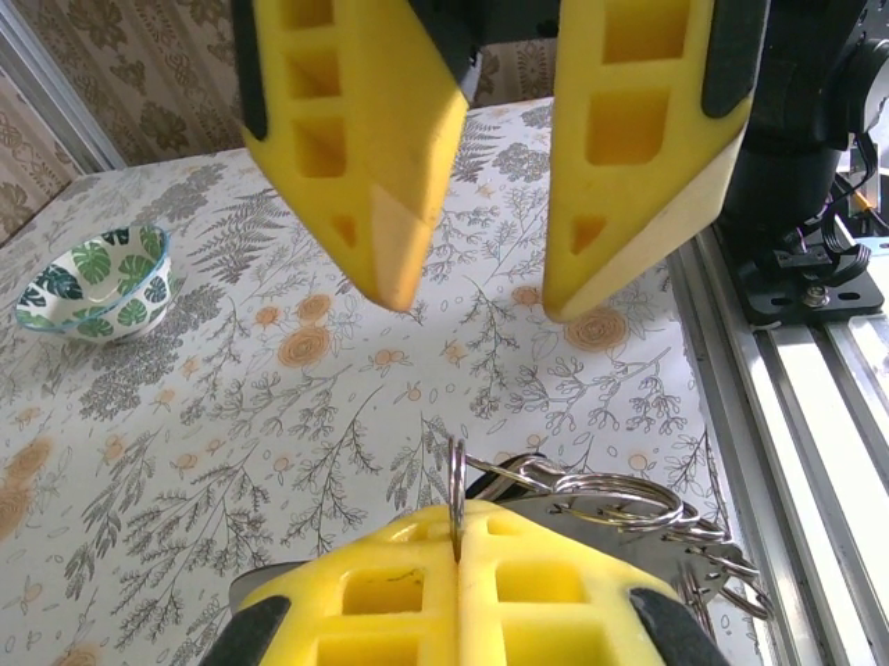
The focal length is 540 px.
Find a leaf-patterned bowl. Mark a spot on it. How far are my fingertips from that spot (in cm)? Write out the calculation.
Where the fingertips would meet: pixel (459, 531), depth ≈ 9.4 cm
Leaf-patterned bowl: pixel (103, 271), depth ≈ 46.6 cm
Ahead = object depth - fingertip depth = 46.6 - 9.4 = 37.2 cm
Right of the fingertips ≈ -30.2 cm
Down from the fingertips ≈ -8.9 cm
Distance = √(ahead² + right² + down²) = √(37.2² + (-30.2)² + (-8.9)²) = 48.7 cm
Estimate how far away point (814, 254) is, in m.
0.324
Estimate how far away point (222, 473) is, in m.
0.326
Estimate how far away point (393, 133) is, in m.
0.096
